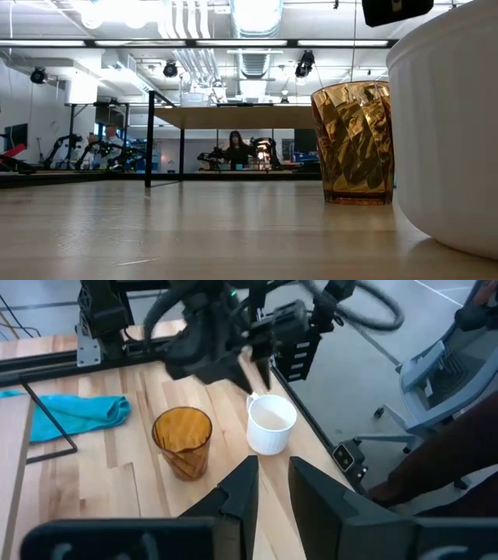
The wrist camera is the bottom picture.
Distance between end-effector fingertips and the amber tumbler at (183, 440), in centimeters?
37.5 centimeters.
